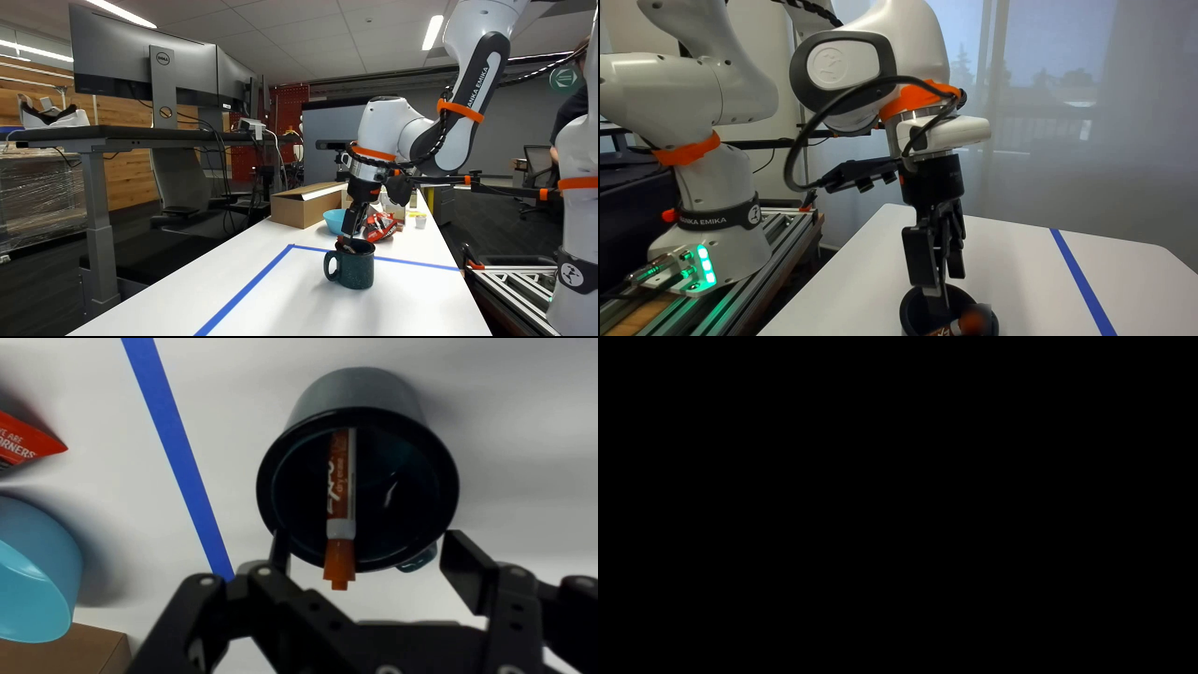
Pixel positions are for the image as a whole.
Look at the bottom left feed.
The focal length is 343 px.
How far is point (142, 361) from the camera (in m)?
0.241
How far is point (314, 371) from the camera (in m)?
0.230
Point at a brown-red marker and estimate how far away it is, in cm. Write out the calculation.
Pixel: (341, 486)
Edges: (326, 509), (355, 509)
Apparent size = 355 - 326 = 29 px
Physical size ~ 1.6 cm
Depth = focal length * physical size / apparent size = 343 * 1.6 / 29 = 18.9 cm
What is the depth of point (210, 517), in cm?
31.8
